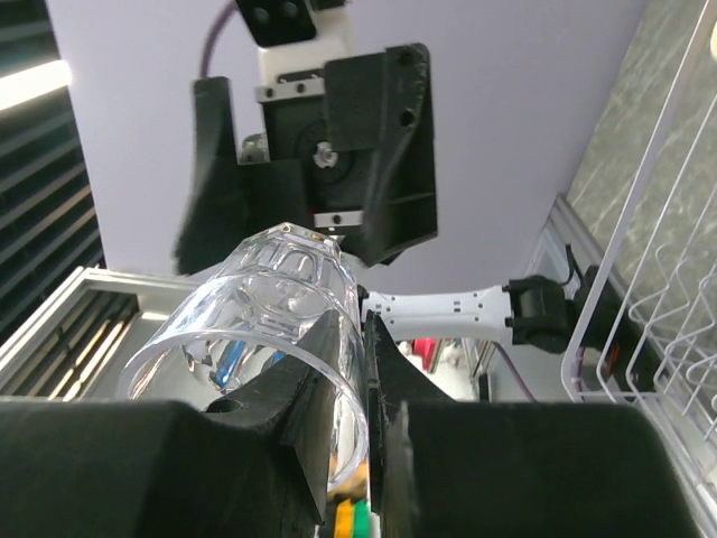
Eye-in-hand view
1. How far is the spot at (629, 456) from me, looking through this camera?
0.031 meters
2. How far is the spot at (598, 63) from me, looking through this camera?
0.659 meters
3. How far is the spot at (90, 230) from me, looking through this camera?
3.121 meters
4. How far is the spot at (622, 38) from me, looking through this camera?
0.636 meters
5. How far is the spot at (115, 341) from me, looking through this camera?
3.571 meters
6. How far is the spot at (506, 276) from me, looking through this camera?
0.903 meters
